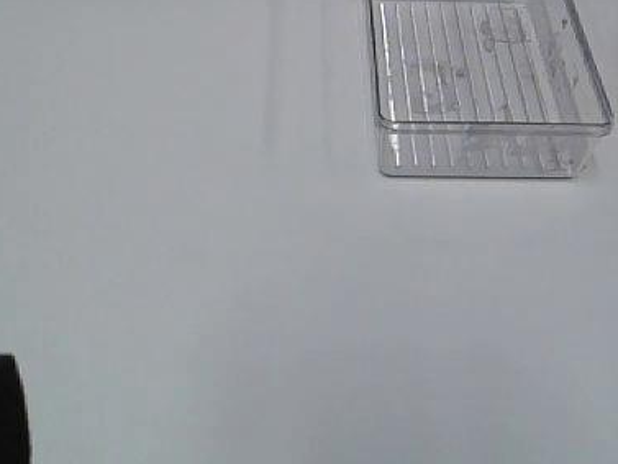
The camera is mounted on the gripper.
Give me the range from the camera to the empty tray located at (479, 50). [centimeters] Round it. Roughly 56 cm.
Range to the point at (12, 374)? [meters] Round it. Roughly 0.12 m.
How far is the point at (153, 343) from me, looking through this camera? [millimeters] Roughly 408 mm.
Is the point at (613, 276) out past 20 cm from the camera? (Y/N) Y.
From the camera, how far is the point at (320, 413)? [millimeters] Roughly 386 mm.
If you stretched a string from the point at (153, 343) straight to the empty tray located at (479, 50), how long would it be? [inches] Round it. Roughly 12 in.
